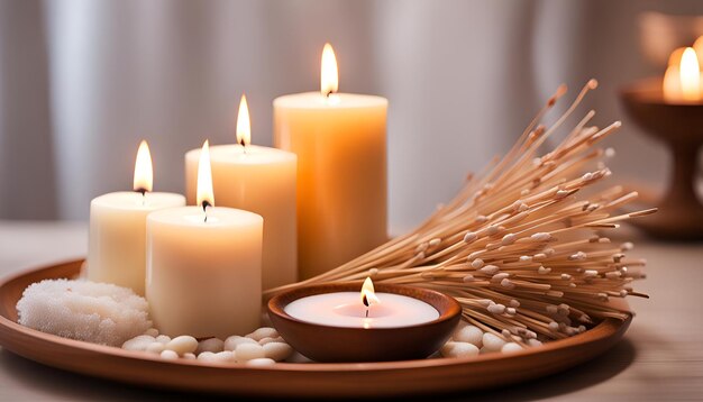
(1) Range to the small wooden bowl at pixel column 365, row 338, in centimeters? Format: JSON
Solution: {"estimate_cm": 87.8}
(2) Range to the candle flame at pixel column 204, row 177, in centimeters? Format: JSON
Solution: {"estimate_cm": 97.3}
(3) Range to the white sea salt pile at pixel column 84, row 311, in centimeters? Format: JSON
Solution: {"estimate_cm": 93.7}
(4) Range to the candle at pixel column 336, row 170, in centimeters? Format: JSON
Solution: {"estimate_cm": 105.1}
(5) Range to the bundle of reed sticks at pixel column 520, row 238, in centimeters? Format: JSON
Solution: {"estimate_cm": 97.3}
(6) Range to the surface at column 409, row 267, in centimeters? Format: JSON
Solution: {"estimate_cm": 102.6}
